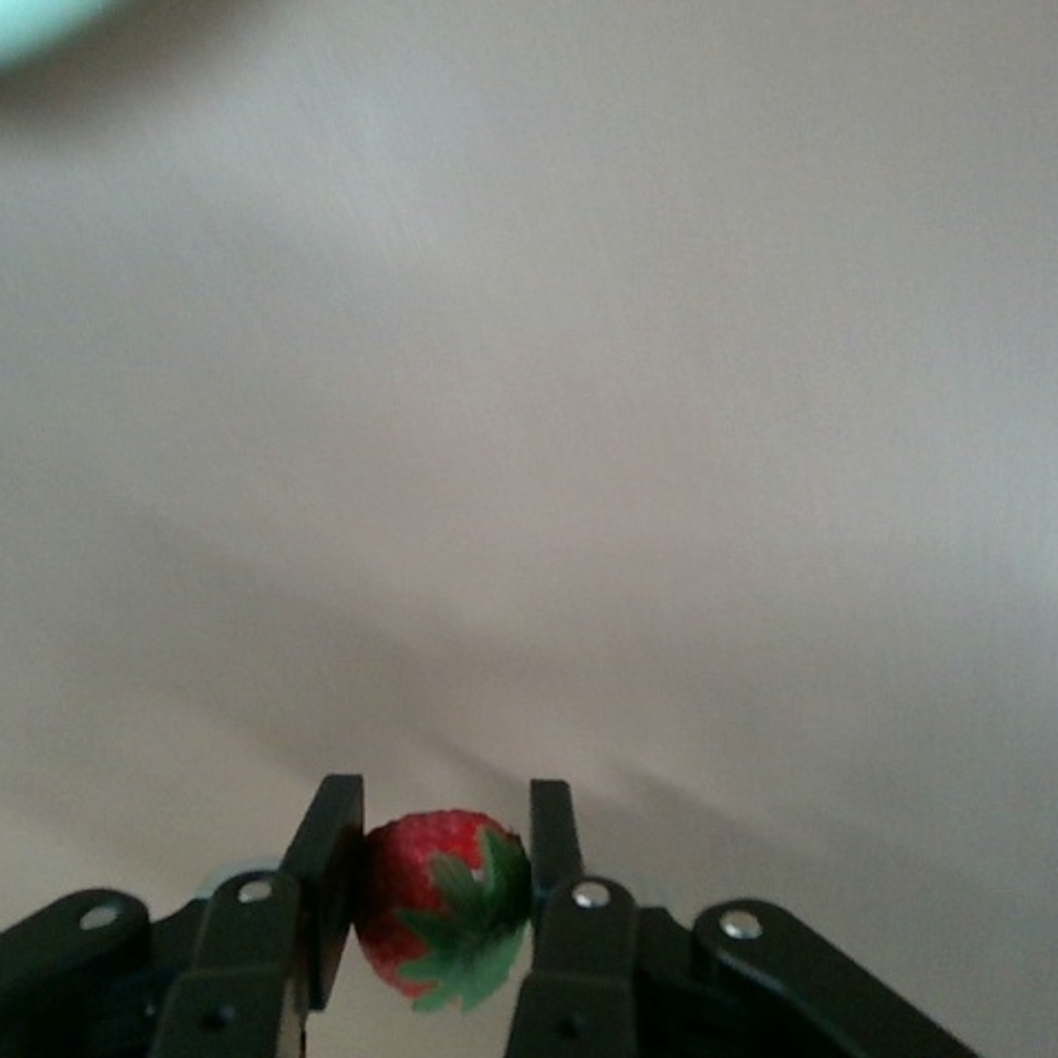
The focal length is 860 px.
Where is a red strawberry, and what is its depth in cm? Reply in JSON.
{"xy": [437, 904], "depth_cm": 13.4}
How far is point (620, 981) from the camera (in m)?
0.093
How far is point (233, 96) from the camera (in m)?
0.184
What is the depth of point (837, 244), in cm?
17.2
